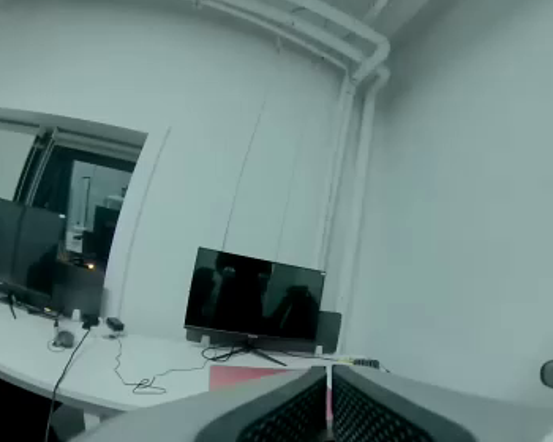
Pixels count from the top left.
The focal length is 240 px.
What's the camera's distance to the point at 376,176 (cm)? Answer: 165.0 cm.
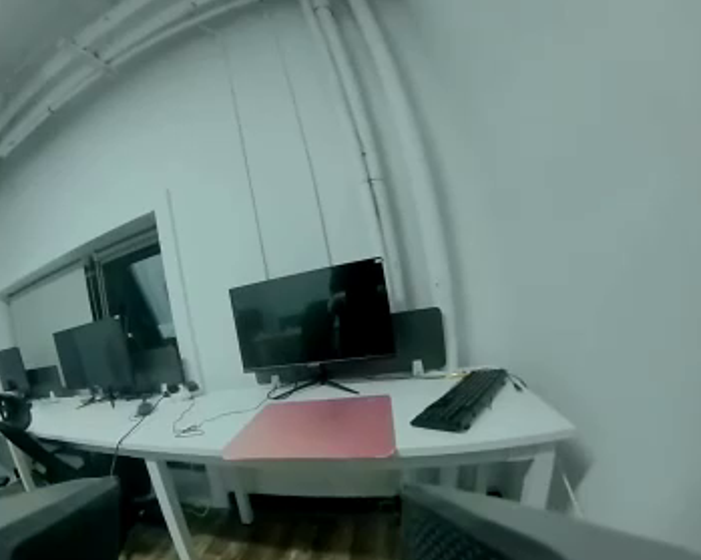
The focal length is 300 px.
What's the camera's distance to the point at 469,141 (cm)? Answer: 133.1 cm.
